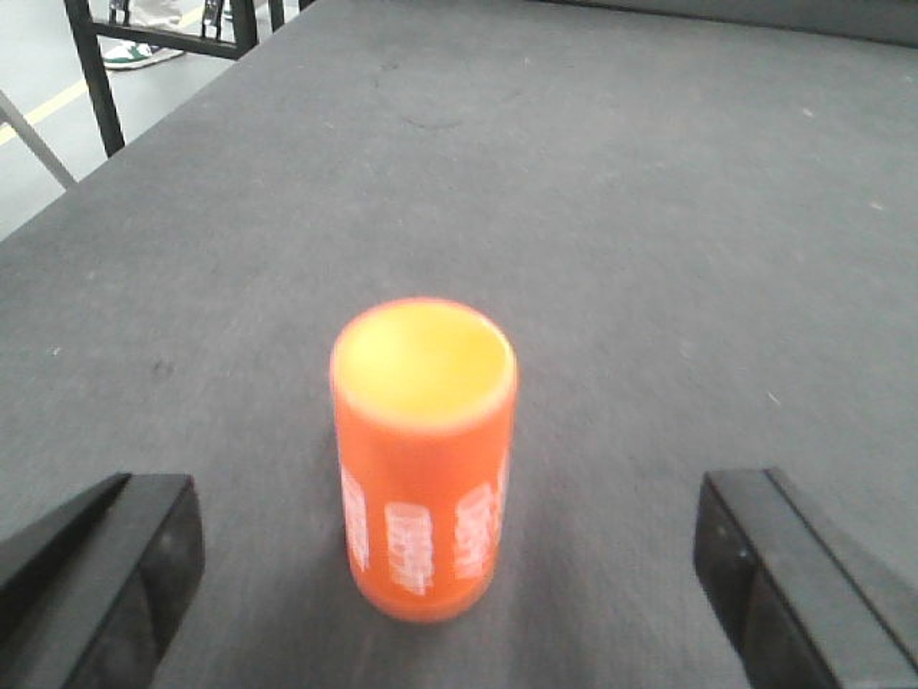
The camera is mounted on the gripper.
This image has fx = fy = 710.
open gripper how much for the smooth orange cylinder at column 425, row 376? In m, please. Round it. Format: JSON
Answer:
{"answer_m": 0.04}
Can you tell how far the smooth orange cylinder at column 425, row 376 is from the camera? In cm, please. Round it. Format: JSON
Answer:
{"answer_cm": 16}
